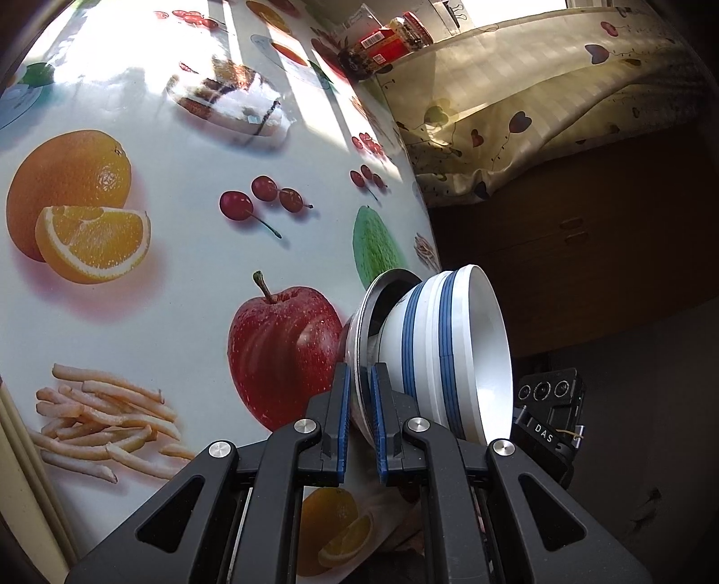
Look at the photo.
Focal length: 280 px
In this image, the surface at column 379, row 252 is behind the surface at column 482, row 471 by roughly 17.9 cm.
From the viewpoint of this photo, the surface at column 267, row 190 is 14.9 cm away.
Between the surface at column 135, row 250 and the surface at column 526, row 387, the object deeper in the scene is the surface at column 526, row 387.
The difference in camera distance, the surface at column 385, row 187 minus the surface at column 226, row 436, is 18.4 cm.
